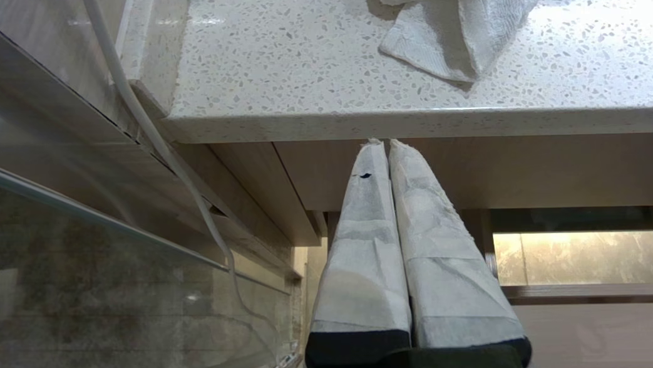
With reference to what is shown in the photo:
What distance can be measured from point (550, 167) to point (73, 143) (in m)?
0.411

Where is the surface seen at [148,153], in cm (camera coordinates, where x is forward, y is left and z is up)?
(24.7, 10.9, 1.9)

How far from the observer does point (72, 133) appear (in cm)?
21.7

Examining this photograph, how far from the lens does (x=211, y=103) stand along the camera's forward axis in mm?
246

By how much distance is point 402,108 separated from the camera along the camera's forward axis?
0.237m

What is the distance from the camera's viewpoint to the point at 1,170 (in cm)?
18.1

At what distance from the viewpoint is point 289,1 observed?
270 millimetres

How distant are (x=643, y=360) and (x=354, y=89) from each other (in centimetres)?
76.8

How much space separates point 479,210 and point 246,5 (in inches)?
20.26

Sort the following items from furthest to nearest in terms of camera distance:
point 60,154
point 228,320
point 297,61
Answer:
1. point 228,320
2. point 297,61
3. point 60,154

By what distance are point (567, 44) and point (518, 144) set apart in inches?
4.34

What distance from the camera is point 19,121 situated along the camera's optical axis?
18.7cm

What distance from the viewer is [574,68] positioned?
9.46 inches

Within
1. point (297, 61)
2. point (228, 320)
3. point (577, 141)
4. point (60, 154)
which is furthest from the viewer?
point (228, 320)

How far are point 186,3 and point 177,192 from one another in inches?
5.40

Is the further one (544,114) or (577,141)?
(577,141)

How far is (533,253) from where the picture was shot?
75.4cm

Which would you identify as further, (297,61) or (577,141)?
(577,141)

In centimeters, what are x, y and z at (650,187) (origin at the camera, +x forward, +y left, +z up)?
(46.7, -39.9, -0.5)

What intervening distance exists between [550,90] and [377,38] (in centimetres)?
11.3

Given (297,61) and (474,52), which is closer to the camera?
(474,52)

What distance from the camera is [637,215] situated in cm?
75.8

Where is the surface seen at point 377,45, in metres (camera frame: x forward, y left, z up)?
(0.254, -0.032, 0.089)
